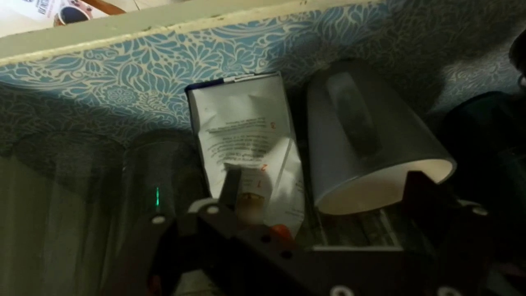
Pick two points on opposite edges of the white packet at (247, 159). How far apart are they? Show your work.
Physical size ≈ 6.2 cm
Opposite edges: (205, 170), (297, 148)
Size in the image = √((297 - 205)² + (170 - 148)²) = 95 px
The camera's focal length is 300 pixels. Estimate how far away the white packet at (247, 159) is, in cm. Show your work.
Depth = focal length × physical size / size in the image = 300 × 6.2 / 95 = 19.6 cm
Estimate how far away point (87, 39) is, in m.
0.176
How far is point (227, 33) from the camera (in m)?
0.188
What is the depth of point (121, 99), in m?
0.218
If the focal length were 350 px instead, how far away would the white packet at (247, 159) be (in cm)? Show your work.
Depth = focal length × physical size / size in the image = 350 × 6.2 / 95 = 22.8 cm
